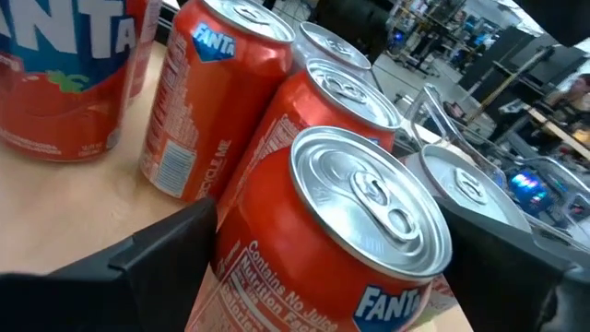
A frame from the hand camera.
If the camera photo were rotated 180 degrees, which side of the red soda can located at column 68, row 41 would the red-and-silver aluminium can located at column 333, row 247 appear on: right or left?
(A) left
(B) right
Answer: (A)
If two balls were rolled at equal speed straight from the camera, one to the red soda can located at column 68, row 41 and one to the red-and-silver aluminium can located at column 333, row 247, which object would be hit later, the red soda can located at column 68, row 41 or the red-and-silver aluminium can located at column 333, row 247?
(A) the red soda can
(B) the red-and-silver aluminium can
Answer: (A)
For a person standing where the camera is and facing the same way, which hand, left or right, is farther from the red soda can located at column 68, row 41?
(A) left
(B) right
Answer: (B)
